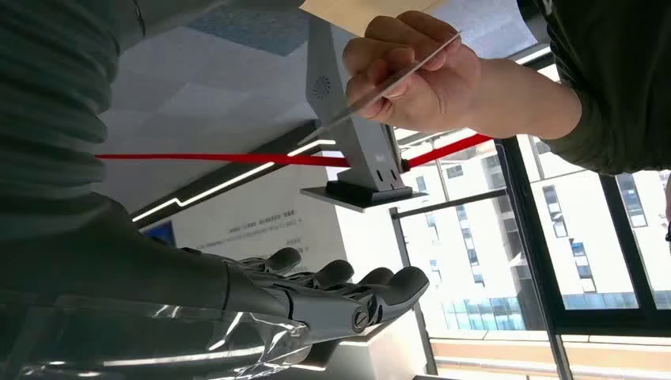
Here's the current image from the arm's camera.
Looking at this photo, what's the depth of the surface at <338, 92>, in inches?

47.8 in

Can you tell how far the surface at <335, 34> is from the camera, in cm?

122.9 cm

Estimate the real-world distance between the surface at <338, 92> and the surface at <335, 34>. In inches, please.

8.5 in

